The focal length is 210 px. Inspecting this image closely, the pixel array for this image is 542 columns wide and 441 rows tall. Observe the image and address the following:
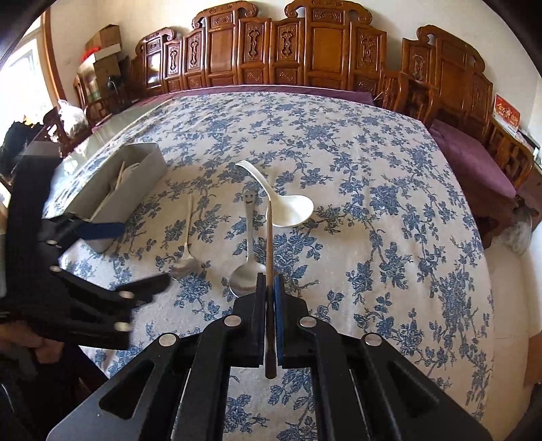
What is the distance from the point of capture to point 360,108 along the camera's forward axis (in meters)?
0.505

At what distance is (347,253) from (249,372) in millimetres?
158

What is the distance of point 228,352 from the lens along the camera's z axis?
0.065 metres

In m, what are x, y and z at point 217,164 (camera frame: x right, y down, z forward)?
(-0.089, -0.110, 0.337)

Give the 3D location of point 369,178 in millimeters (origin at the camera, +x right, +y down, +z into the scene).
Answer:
(156, -79, 297)

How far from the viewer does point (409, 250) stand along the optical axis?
0.213 metres

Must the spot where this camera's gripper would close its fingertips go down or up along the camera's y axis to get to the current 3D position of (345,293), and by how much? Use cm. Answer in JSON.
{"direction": "down", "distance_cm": 2.7}

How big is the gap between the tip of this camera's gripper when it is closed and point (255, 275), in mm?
83

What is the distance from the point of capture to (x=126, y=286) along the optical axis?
0.117 meters

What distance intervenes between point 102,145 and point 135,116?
237 millimetres

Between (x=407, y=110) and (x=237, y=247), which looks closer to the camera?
(x=237, y=247)

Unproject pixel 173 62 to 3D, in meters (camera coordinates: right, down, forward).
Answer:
(-0.767, -1.333, 1.133)

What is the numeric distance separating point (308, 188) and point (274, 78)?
3.892 feet

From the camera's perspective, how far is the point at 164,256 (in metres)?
0.230

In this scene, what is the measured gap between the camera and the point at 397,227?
0.237 metres

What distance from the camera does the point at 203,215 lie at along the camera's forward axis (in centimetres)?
26.6

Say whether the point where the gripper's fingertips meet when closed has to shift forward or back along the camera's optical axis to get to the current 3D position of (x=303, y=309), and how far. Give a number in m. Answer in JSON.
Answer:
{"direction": "back", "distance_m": 0.037}

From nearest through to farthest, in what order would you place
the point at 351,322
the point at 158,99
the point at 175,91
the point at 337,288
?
1. the point at 351,322
2. the point at 337,288
3. the point at 158,99
4. the point at 175,91

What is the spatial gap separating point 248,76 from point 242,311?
145.8 centimetres

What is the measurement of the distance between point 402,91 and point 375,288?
0.693 meters

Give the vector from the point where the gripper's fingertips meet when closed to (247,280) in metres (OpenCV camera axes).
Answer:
(-0.024, 0.015, 0.078)

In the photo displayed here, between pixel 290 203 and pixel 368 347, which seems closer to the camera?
pixel 368 347

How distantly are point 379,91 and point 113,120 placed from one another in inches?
56.43

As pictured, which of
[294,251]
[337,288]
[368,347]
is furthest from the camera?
[294,251]

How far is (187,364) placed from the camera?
62 millimetres

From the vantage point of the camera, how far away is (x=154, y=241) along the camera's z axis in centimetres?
24.5

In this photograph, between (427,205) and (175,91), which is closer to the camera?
(427,205)
